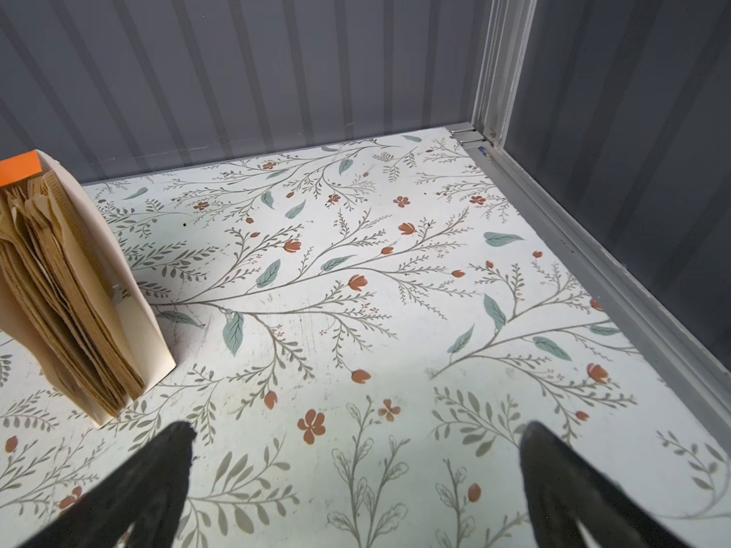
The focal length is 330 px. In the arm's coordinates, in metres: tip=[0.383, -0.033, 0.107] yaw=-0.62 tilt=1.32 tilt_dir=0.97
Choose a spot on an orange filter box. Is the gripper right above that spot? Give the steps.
Orange filter box: at (46, 291)
Going straight down, the gripper lands at: (365, 526)
Error right in the image ≈ -0.169 m
Error up in the image ≈ 0.086 m
Image right, in the arm's axes = (cos(yaw), sin(yaw)) = (cos(-0.62), sin(-0.62)) = (0.814, -0.581)
Image up, in the arm's axes = (-sin(yaw), cos(yaw)) = (0.581, 0.814)
Move = error right * image right + error up * image up = -0.169 * (0.814, -0.581) + 0.086 * (0.581, 0.814) = (-0.088, 0.168) m
Goal = tip + move = (0.383, -0.033) + (-0.088, 0.168) = (0.295, 0.135) m
Length of the move = sqrt((-0.088)^2 + 0.168^2) = 0.190 m
Lined up (within 0.02 m)? 0.190 >= 0.02, so no
